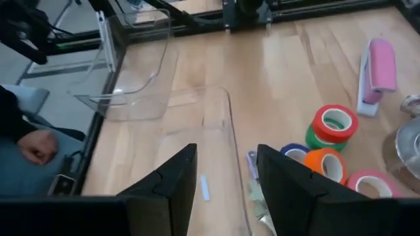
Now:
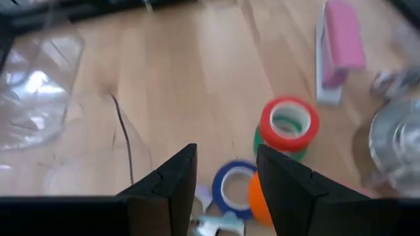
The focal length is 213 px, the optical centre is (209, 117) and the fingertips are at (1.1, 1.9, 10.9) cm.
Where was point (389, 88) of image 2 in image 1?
[415, 107]
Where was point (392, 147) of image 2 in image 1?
[414, 150]
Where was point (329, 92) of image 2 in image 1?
[368, 105]
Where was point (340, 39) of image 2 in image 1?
[379, 68]
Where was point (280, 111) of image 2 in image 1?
[329, 114]
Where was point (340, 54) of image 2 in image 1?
[377, 79]
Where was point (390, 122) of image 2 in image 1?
[413, 132]
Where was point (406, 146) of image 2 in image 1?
out of view
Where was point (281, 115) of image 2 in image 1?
[330, 117]
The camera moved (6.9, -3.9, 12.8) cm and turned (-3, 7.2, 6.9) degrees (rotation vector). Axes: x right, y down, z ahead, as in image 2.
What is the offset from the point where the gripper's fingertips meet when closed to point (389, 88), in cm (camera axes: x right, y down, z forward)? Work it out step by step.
Match in image 1: (415, 107)
Lens distortion: small
Corrected for the turn = (415, 107) rotated by (3, -7.2, -6.9) degrees = (367, 77)
Shift in x = 367 - 389 = -22 px
Pixels from centre = 367 - 209 = 158 px
Depth = (focal length · move right - pixels from centre · move ahead) / shift = (213 · 6.9 - 158 · 12.8) / (-22) = (1469.7 - 2022.4) / (-22) = -552.7 / (-22) = 25.1 cm
Right of the camera ≈ 21.6 cm
Down from the camera ≈ -3.4 cm
Offset = (right, down, depth) - fingertips = (21.6, -3.4, 25.1) - (1.1, 1.9, 10.9) = (20.5, -5.3, 14.2) cm
Would closing now pinch that exact spot? no
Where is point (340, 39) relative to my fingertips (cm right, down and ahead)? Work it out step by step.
Match in image 1: (379, 68)
Lens distortion: small
Corrected for the turn = (379, 68) rotated by (3, -7.2, -6.9) degrees = (334, 43)
Shift in x = 334 - 340 = -6 px, too small to triangulate
Depth by eye ≈ 24.9 cm
Right of the camera ≈ 15.6 cm
Down from the camera ≈ -9.2 cm
Offset = (right, down, depth) - fingertips = (15.6, -9.2, 24.9) - (1.1, 1.9, 10.9) = (14.5, -11.1, 14.0) cm
Would closing now pinch that exact spot? no
